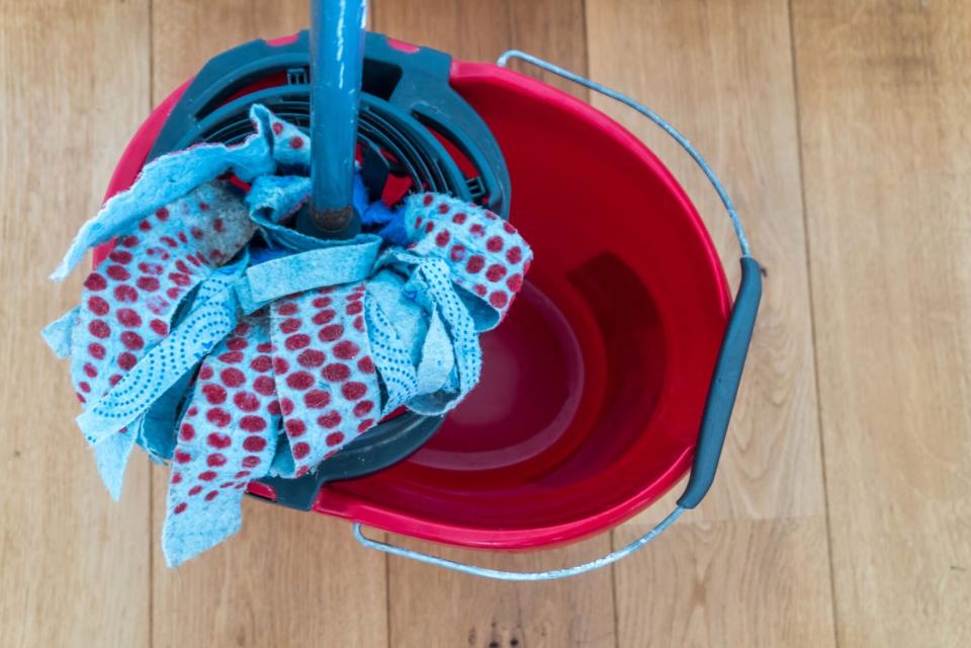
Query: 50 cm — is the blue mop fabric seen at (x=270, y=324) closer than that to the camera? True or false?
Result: False.
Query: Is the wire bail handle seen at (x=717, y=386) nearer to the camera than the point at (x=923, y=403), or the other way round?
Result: That's the wire bail handle seen at (x=717, y=386).
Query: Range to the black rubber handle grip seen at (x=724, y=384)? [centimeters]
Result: About 70.2 cm from the camera.
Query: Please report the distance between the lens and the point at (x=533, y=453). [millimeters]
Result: Maybe 897 mm.
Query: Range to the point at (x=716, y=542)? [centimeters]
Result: Estimated at 93.2 cm.
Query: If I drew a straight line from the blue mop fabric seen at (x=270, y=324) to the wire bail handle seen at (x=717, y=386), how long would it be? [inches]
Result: approx 9.1 in
